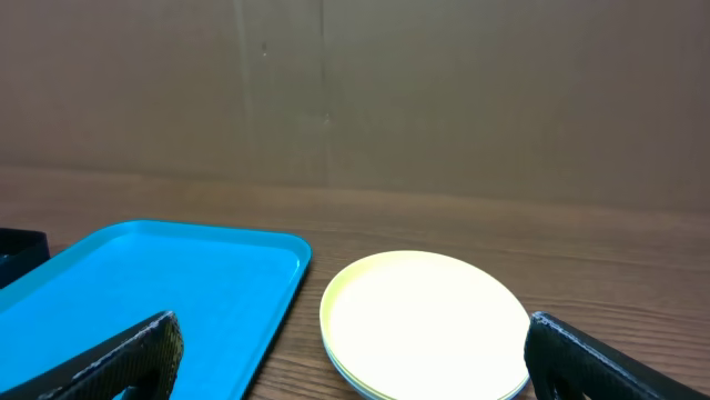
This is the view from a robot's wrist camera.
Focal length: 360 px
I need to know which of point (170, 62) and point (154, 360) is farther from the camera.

point (170, 62)

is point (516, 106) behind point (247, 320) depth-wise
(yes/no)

Yes.

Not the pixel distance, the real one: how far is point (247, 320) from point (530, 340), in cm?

30.2

